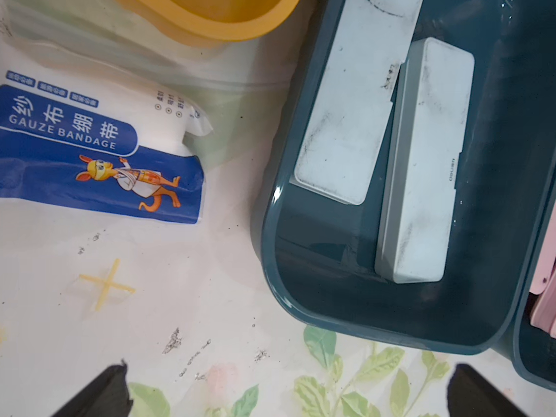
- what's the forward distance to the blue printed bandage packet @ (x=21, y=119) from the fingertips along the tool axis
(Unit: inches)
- 3.7 in
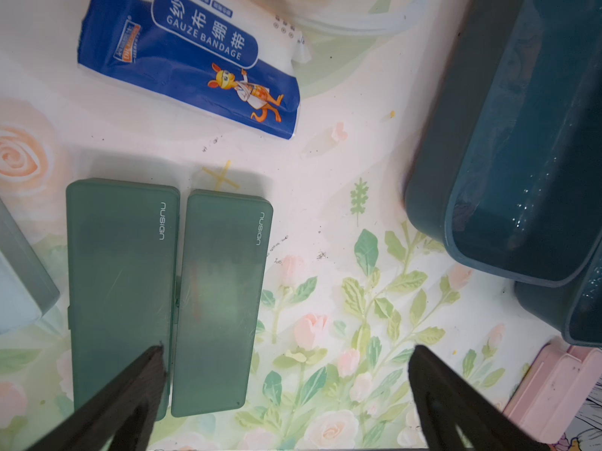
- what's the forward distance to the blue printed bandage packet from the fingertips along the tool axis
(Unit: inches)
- 5.1 in
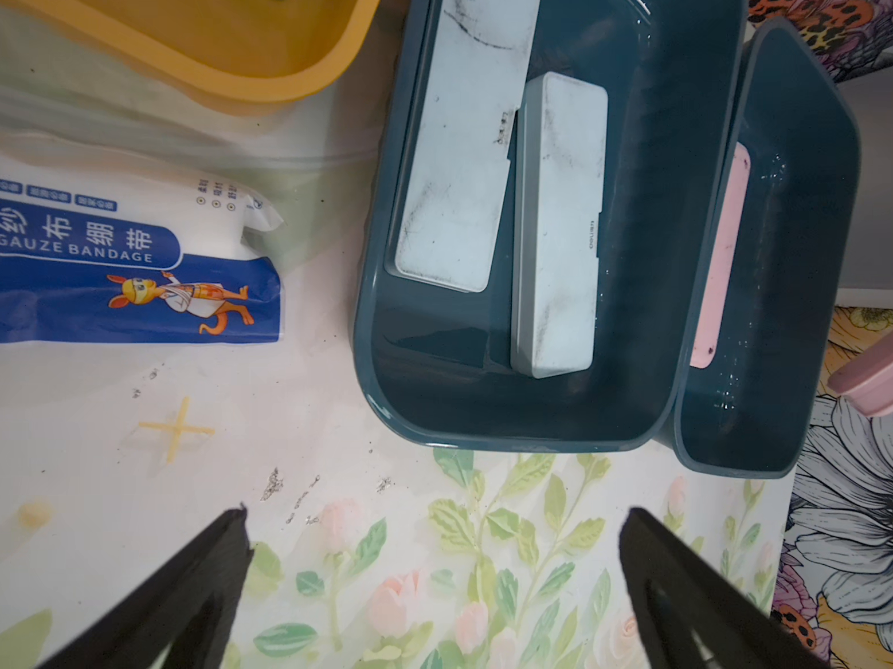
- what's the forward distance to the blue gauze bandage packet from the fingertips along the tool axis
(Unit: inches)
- 3.1 in
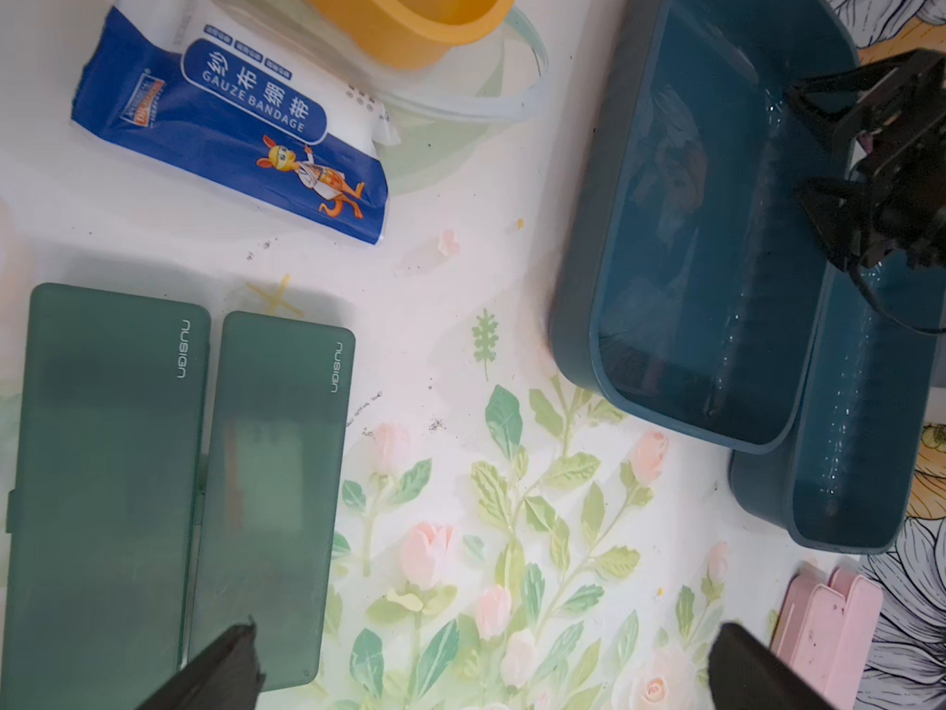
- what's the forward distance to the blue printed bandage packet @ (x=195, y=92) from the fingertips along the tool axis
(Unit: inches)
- 7.5 in
